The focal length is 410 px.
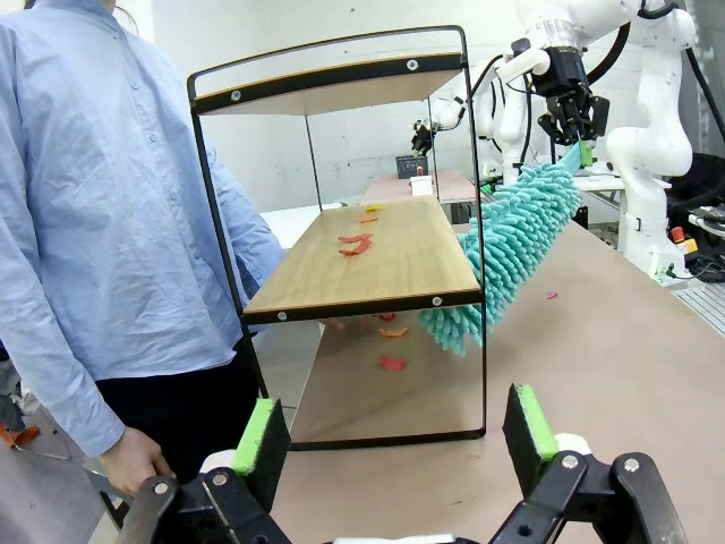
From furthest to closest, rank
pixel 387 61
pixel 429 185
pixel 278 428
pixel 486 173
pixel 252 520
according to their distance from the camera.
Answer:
pixel 486 173, pixel 429 185, pixel 387 61, pixel 278 428, pixel 252 520

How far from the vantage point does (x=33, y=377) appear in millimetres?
320

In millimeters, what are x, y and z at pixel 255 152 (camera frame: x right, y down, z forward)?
(-836, -978, 3024)

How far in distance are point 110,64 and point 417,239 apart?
0.465m

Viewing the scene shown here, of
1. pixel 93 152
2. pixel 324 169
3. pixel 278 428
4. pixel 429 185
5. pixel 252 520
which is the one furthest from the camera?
pixel 324 169

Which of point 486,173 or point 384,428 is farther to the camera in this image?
point 486,173

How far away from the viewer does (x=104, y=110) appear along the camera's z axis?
0.401 metres

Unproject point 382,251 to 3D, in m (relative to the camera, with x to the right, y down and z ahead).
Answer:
(0.021, -0.029, 0.438)

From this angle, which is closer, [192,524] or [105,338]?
[192,524]

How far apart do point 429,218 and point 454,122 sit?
1637 millimetres

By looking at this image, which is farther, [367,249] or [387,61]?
[367,249]

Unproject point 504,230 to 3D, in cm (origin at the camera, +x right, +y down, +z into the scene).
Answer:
(16.1, -5.4, 44.6)

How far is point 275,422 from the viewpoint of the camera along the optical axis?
5.24 inches

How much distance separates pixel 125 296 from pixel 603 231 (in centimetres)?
404.2

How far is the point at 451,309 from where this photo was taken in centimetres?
41.2

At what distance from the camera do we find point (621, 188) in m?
1.768

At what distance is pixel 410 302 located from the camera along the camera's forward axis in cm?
32.4

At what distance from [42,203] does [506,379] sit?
1.902 feet

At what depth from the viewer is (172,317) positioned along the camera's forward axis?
18.83 inches

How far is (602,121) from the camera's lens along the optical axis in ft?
1.594

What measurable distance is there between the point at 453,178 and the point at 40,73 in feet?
7.291

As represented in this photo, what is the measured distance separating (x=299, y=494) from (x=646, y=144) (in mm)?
979

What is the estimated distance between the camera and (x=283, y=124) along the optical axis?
343.6 centimetres
